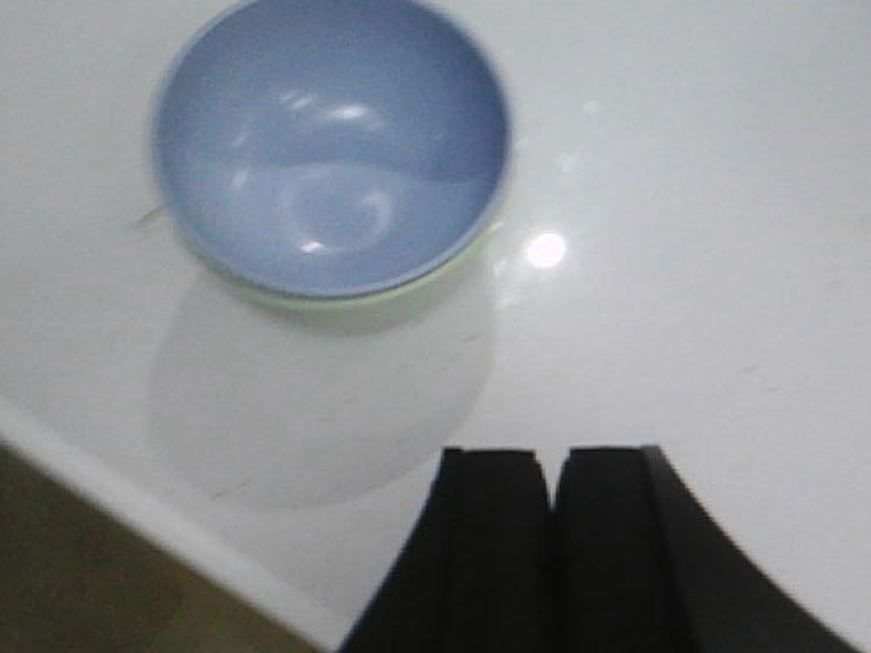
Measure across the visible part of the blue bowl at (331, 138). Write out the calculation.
Real size ≈ 13.3 cm
Edge pixels: (153, 141), (507, 141)
Apparent size = 507 - 153 = 354 px
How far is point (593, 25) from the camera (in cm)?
48.1
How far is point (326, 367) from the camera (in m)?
0.365
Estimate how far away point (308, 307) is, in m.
0.320
